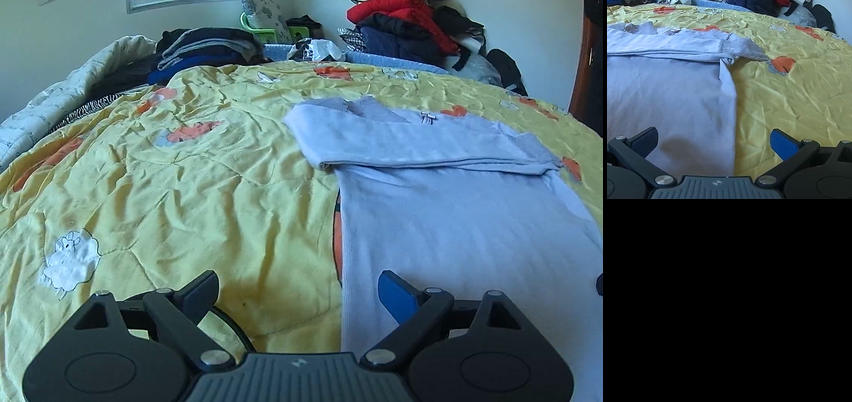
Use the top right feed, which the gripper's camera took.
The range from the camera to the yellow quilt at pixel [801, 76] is 30.5 centimetres.
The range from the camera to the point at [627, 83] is 21.2 centimetres.
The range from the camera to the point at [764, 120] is 20.2 centimetres.
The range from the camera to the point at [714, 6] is 78.9 centimetres.
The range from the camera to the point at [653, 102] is 19.2 centimetres.
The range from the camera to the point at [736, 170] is 14.6 centimetres.
